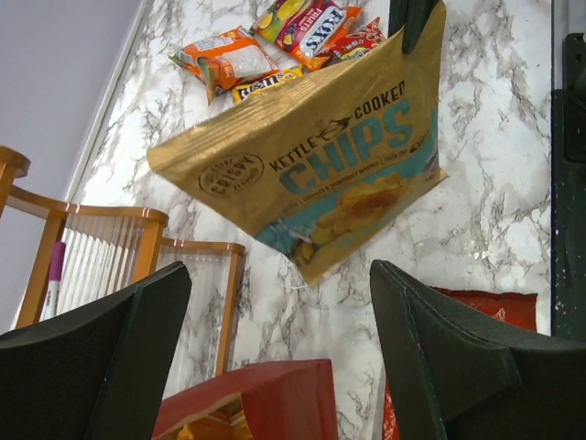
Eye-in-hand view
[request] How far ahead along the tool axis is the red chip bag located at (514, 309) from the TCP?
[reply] ~3.9 inches.
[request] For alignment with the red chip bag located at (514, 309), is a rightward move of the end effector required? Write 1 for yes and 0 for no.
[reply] 1
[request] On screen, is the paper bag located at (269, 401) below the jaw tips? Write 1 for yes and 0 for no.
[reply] 1.
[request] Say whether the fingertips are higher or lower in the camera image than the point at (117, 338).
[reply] Higher.
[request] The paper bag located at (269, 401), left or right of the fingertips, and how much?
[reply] Left 0.4 inches.
